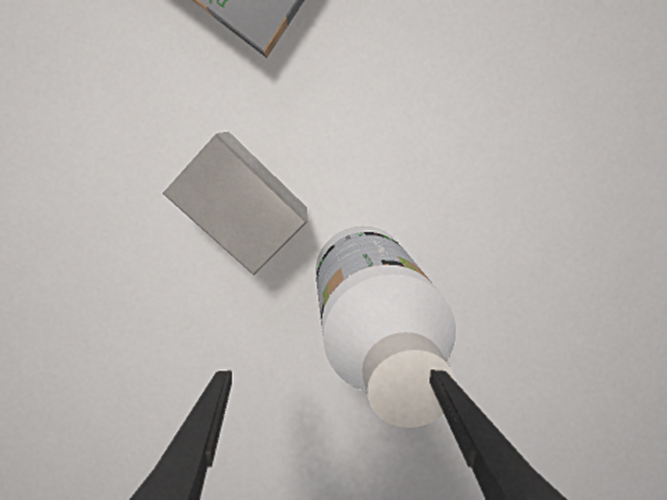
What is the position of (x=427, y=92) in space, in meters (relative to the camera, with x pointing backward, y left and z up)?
(-0.249, -0.050, 0.086)

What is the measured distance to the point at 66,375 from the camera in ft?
0.917

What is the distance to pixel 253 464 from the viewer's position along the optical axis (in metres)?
0.308

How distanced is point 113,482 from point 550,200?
343 millimetres

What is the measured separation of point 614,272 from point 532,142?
99mm

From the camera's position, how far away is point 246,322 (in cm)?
27.9

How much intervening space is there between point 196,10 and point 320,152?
0.320 feet

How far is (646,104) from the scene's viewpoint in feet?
0.857

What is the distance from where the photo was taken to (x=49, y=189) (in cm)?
24.7

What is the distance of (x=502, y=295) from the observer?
11.28 inches

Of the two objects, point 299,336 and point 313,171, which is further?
point 299,336

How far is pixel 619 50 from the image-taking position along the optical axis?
0.252 meters

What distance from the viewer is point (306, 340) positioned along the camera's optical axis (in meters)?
0.285

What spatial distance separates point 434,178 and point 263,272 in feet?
0.377

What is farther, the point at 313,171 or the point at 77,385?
the point at 77,385

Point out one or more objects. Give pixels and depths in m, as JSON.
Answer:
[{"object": "bottle", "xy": [384, 324], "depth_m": 0.168}, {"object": "block", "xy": [238, 202], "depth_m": 0.216}]

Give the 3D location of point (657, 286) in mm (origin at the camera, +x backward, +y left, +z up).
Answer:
(-293, -198, -23)
